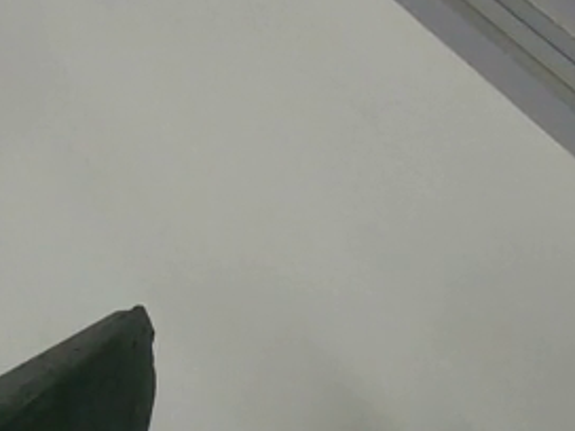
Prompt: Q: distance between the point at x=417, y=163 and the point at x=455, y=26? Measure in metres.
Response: 0.094

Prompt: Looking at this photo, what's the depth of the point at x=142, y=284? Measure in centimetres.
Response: 28.6

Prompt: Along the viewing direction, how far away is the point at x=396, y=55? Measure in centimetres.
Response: 34.3

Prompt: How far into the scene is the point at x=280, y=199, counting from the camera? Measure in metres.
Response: 0.303

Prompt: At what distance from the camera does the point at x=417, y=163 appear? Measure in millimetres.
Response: 309

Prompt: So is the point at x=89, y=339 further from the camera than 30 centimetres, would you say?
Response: No

